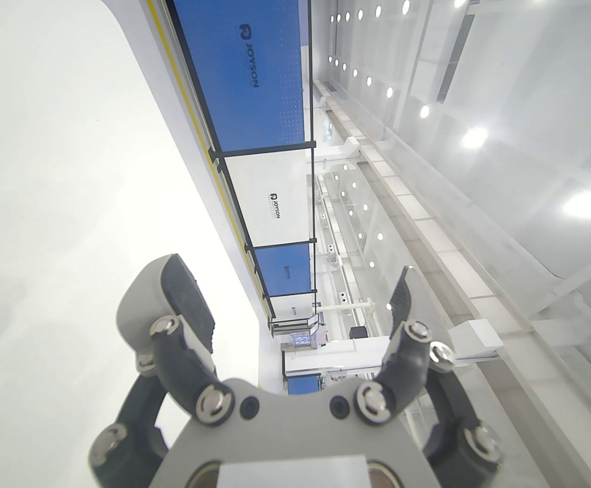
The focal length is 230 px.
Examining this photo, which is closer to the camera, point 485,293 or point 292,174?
point 292,174

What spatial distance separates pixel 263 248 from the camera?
9.082 feet

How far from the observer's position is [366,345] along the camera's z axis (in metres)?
4.58

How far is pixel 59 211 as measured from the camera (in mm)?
186

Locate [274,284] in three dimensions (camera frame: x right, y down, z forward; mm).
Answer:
(-318, 625, 3260)

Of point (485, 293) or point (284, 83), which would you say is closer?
point (284, 83)

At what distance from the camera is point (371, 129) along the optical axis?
19.230 feet

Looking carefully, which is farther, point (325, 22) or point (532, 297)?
point (325, 22)

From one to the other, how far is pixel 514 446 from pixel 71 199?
15.961ft

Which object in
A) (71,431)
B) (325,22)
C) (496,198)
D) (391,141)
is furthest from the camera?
(325,22)

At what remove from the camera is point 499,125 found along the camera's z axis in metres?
2.88

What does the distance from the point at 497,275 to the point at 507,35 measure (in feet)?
10.29

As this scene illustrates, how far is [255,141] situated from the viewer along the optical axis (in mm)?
2208

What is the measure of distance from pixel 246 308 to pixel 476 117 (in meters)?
4.28

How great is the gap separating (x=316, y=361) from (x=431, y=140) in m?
4.94

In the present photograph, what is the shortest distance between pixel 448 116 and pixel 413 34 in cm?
192.5

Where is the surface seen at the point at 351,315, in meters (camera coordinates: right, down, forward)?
(1.565, 2.011, 5.899)

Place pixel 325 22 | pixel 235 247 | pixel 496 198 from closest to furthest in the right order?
1. pixel 235 247
2. pixel 496 198
3. pixel 325 22

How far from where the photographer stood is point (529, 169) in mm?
2605

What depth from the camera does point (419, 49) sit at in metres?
4.08

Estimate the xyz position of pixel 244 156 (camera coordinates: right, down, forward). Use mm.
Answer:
(-490, -828, 2068)

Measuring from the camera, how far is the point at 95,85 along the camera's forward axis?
23.8cm

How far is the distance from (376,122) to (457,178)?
9.657ft
